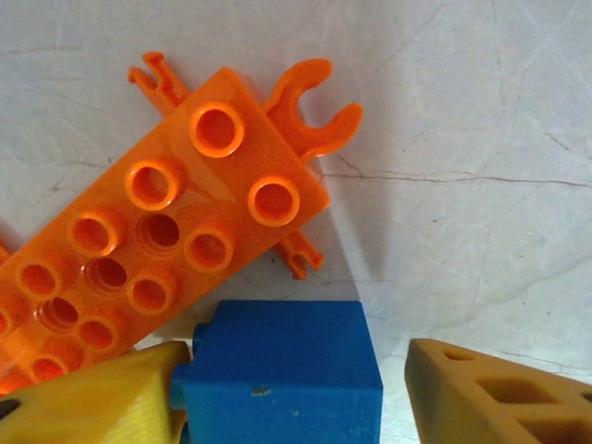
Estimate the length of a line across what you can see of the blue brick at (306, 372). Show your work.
Real size: about 4.3 cm
Edge pixels: (175, 372), (378, 372)
Size in pixels = 378 - 175 = 203 px
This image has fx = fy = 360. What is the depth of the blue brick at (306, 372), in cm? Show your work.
Distance from the camera = focal length * real size / size in pixels = 360 * 4.3 / 203 = 7.6 cm
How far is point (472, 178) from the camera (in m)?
0.085
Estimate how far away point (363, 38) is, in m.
0.077
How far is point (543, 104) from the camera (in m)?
0.079
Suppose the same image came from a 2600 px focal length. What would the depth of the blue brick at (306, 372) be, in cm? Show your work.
Distance from the camera = focal length * real size / size in pixels = 2600 * 4.3 / 203 = 55.1 cm
